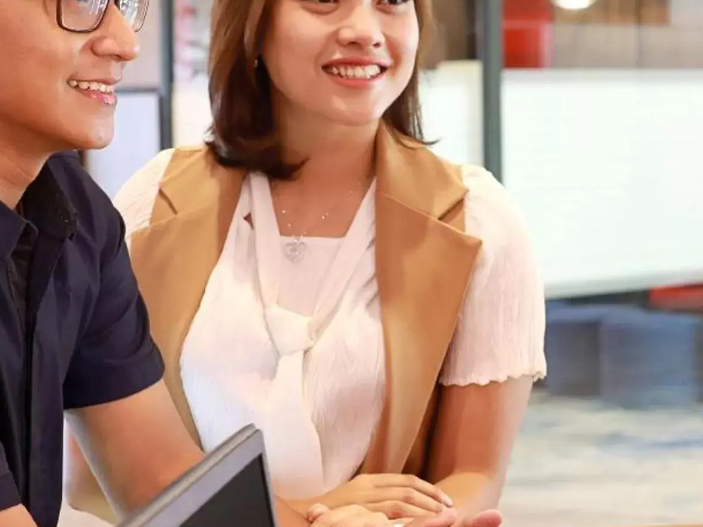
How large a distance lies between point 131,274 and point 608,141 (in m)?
6.74

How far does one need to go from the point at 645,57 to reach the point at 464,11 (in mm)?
1206

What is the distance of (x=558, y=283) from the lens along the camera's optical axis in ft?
29.5

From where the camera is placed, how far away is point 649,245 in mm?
9377

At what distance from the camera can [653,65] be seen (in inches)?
363

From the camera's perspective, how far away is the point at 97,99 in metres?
2.29

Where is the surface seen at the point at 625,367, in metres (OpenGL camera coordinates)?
(1.30, -0.49, -9.56)

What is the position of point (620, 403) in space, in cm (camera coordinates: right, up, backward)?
(130, -67, -975)

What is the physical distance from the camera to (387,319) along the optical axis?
3014 millimetres

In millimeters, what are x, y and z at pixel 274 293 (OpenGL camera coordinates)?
(-114, -46, -3065)

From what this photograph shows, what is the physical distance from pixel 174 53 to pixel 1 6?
761 cm

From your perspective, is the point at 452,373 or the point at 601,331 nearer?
the point at 452,373

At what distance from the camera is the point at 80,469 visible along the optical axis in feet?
10.2

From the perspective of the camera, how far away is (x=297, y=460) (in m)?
3.01

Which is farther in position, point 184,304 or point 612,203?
point 612,203

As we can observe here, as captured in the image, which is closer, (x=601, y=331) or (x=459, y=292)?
(x=459, y=292)

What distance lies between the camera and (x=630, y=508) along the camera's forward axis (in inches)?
365

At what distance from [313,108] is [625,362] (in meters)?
6.66

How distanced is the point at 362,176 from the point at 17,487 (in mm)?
1051

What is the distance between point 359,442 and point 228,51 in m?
0.62

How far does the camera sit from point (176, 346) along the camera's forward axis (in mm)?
3027
